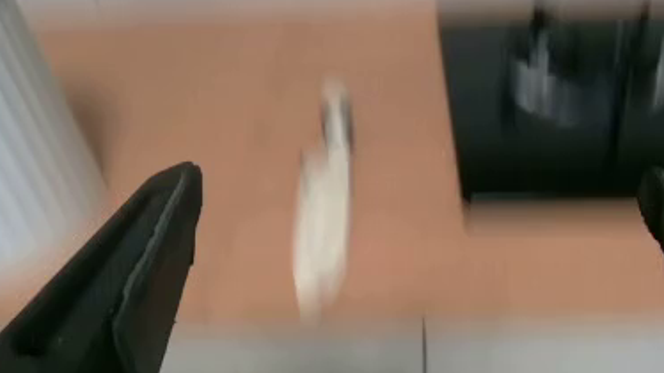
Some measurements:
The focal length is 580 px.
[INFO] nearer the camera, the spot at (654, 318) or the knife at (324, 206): The spot at (654, 318)
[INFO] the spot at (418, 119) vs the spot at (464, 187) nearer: The spot at (464, 187)
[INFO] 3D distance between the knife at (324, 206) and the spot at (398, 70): 9 inches
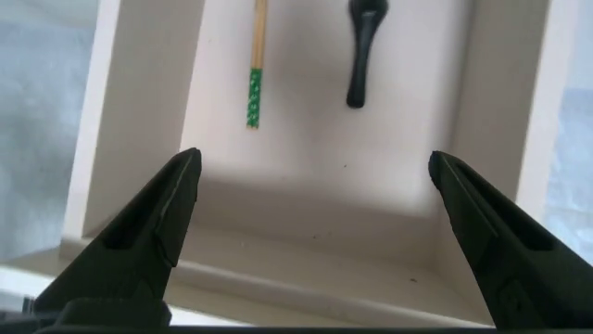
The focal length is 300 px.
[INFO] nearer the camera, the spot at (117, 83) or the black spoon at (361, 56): The spot at (117, 83)
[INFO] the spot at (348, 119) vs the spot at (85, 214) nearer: The spot at (85, 214)
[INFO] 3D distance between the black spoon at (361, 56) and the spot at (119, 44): 10 inches
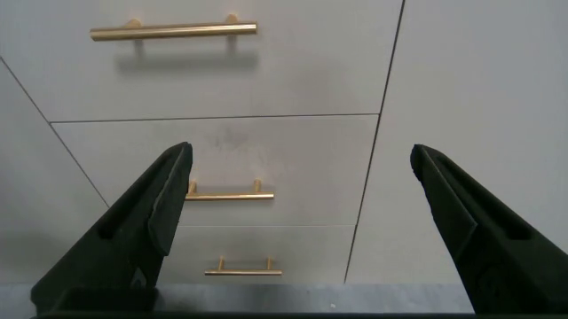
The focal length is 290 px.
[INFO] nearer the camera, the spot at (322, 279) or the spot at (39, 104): The spot at (39, 104)
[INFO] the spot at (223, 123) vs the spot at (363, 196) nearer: The spot at (223, 123)
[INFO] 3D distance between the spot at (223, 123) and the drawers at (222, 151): 2 inches
